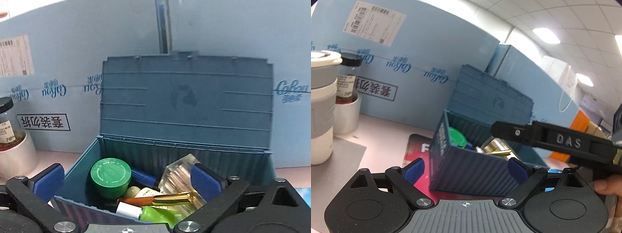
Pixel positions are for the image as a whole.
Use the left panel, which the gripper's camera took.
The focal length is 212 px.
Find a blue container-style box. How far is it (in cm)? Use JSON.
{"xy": [79, 169], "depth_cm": 22.5}
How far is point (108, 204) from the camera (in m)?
0.251
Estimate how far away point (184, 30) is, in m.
0.227
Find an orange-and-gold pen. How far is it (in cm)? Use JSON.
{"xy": [162, 199], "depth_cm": 18.3}
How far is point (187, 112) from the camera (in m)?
0.223
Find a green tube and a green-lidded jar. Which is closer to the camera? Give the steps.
Green tube: at (151, 213), depth ≈ 15.8 cm
Green-lidded jar: at (110, 177), depth ≈ 23.4 cm
Depths: 15.8 < 23.4
Answer: green tube
